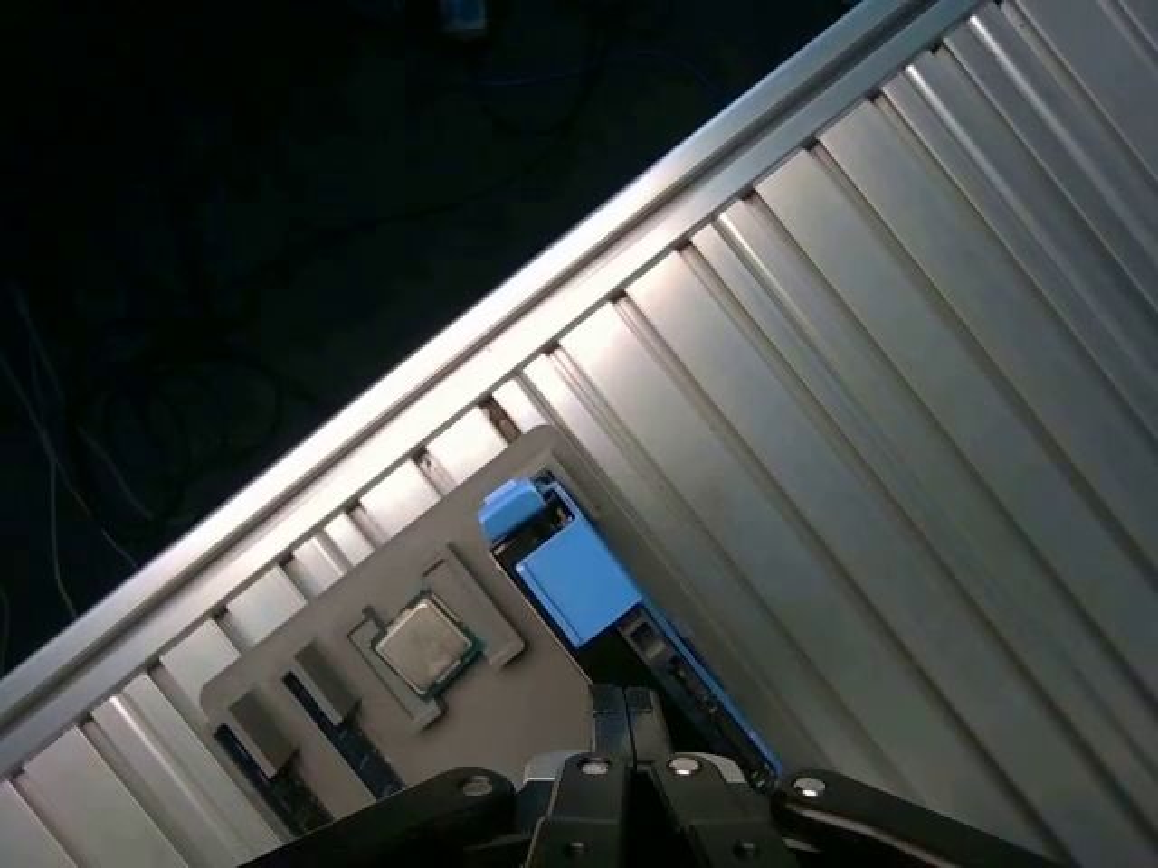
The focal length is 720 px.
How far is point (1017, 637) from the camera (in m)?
0.341
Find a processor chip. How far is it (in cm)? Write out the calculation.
Location: (424, 642)
Edges: (397, 617), (453, 673)
Apparent size = √((453 − 397)² + (673 − 617)²) = 79 px
Physical size ≈ 3.5 cm
Depth = focal length × physical size ÷ apparent size = 720 × 3.5 ÷ 79 = 31.9 cm
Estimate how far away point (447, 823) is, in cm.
9.6
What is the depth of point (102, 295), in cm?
114.4
